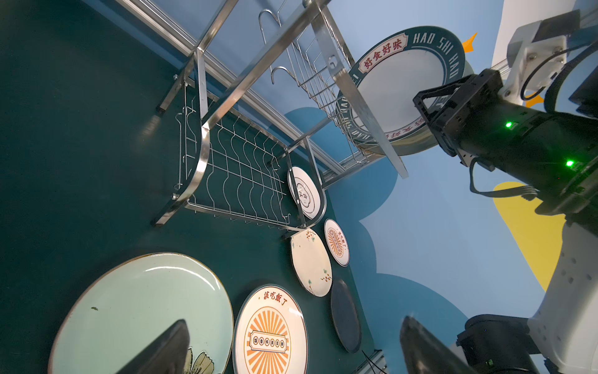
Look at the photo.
**Question:** Before grasping the green-lettered plate seen at (398, 84), what lateral and vertical alignment move is needed? Reply in plain English.
**Answer:** Needs 187 mm right and 93 mm up to point at the green-lettered plate seen at (398, 84).

**Question:** Along the approach axis, how far is the green-lettered plate seen at (398, 84) ahead of the jaws? Tell me briefly.
**Answer:** 365 mm.

